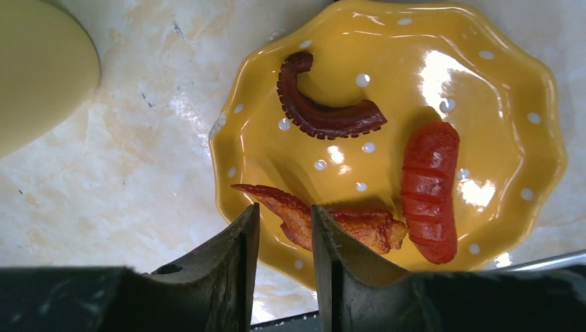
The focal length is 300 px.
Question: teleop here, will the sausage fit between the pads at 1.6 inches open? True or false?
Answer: true

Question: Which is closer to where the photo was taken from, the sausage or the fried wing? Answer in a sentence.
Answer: Looking at the sausage and the fried wing, what sits nearer the lens is the sausage.

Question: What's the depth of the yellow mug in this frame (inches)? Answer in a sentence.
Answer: The yellow mug sits 5.4 inches from the camera.

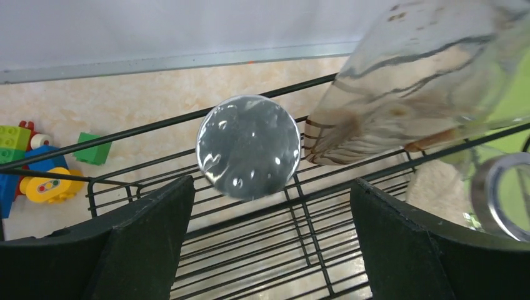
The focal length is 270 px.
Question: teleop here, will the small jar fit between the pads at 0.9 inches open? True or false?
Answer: false

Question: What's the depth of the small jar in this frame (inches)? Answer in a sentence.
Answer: The small jar sits 5.6 inches from the camera.

